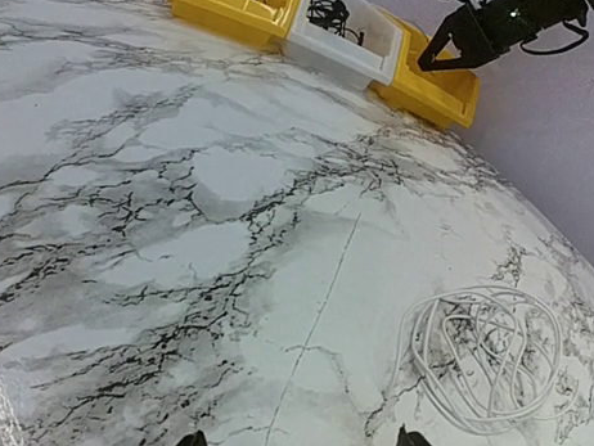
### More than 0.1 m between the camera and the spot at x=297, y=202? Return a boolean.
true

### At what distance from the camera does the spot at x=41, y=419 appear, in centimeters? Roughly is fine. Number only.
10

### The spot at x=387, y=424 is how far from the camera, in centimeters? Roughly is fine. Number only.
15

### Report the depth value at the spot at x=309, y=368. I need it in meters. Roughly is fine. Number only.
0.15

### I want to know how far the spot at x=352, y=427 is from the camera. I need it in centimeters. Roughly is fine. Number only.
14

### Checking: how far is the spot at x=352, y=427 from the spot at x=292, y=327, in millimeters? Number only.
46

